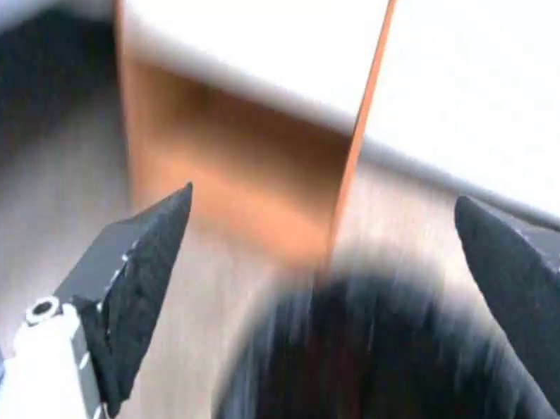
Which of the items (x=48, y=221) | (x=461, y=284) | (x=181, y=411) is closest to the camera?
(x=181, y=411)

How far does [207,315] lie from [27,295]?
21.9 centimetres

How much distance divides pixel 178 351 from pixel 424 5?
0.670 metres

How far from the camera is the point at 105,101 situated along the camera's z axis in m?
0.622

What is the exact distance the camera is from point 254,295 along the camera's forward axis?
0.512 meters

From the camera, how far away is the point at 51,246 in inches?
18.69

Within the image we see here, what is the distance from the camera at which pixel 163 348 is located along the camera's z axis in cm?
44.5

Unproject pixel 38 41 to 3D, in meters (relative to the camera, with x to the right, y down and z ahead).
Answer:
(-0.451, -0.236, 0.656)

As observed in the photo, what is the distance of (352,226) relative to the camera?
0.623m

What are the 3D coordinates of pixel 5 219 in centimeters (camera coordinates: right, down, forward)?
(-37.2, 1.0, 47.9)

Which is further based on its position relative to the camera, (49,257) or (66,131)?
(66,131)

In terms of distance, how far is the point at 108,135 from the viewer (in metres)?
0.586

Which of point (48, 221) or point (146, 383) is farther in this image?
point (48, 221)

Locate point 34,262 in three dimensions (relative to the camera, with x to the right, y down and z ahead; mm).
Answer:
(-319, 52, 461)

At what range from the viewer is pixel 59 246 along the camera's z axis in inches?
18.83

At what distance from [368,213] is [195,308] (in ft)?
1.129

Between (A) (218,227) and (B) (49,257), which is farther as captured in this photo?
(A) (218,227)

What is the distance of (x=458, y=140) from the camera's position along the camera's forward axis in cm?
79.5

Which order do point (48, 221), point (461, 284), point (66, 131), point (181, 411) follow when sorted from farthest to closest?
point (461, 284)
point (66, 131)
point (48, 221)
point (181, 411)

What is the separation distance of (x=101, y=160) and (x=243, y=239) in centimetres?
24.6

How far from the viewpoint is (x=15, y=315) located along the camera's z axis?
42.6cm

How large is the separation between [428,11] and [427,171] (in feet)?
0.827

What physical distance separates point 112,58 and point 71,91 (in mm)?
101
